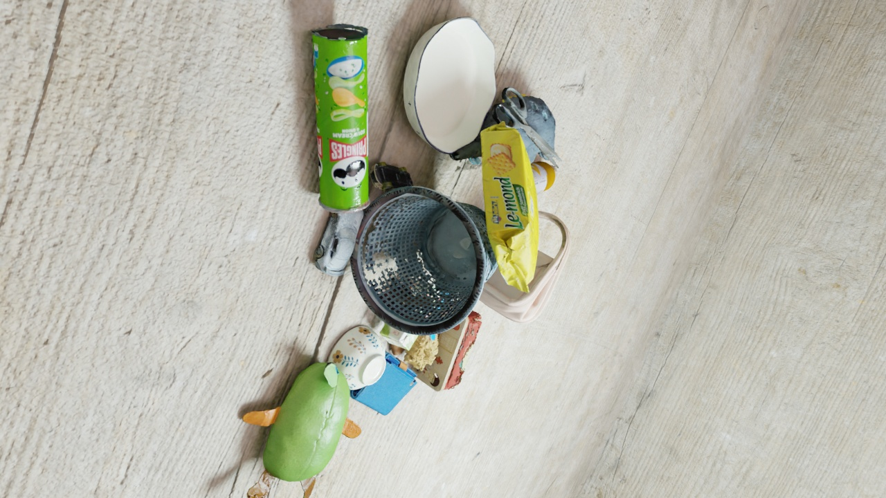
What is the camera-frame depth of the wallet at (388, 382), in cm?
119.5
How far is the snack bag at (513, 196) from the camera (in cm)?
102.1
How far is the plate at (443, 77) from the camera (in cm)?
98.4
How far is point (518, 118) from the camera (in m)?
1.122
